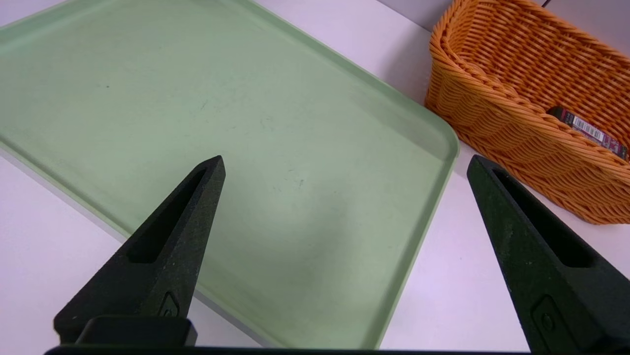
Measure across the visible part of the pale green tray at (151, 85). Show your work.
Real size ~ 38.2 cm
Edge pixels: (20, 22), (411, 265)
Size in pixels = sqrt((411 - 20)**2 + (265 - 22)**2) = 460 px
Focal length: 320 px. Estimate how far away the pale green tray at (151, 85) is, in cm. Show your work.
Distance from the camera = focal length * real size / size in pixels = 320 * 38.2 / 460 = 26.6 cm
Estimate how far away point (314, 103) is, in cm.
31.6
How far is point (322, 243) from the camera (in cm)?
24.6
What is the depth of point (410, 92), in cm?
36.4
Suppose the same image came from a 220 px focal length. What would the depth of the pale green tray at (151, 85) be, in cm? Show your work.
Distance from the camera = focal length * real size / size in pixels = 220 * 38.2 / 460 = 18.3 cm
